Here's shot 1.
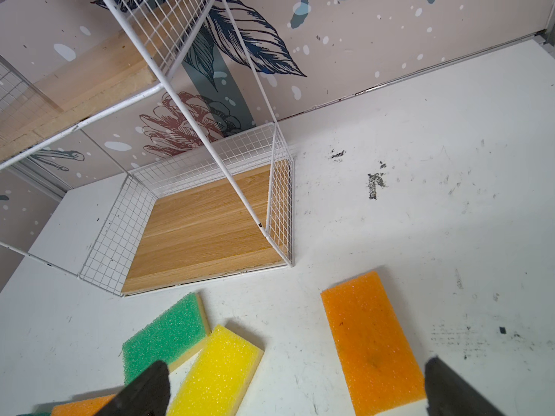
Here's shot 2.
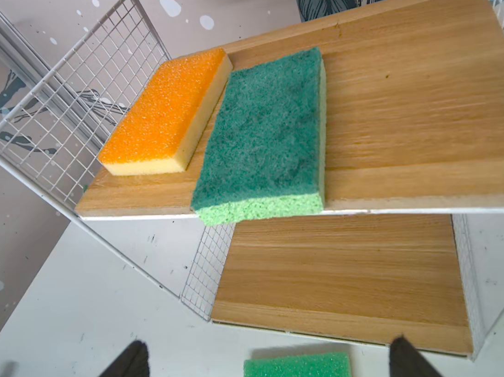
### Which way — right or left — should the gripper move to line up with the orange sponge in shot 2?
Left

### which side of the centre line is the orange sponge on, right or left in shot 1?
Right

